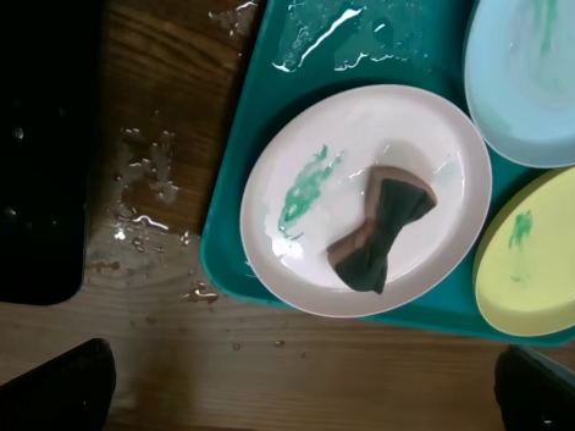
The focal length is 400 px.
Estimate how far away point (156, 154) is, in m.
0.258
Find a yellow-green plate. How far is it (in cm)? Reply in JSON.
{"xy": [571, 239], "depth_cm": 36.3}
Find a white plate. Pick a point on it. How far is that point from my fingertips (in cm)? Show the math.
Where the fingertips would meet: at (302, 361), depth ≈ 9.5 cm
White plate: at (393, 126), depth ≈ 27.4 cm
Ahead = object depth - fingertip depth = 27.4 - 9.5 = 17.9 cm
Right of the fingertips ≈ 6.1 cm
Down from the fingertips ≈ -9.9 cm
Straight-line distance = √(ahead² + right² + down²) = √(17.9² + 6.1² + (-9.9)²) = 21.3 cm
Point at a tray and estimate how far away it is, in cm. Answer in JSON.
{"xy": [336, 47], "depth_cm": 24.4}
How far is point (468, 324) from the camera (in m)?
0.386
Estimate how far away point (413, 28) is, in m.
0.247
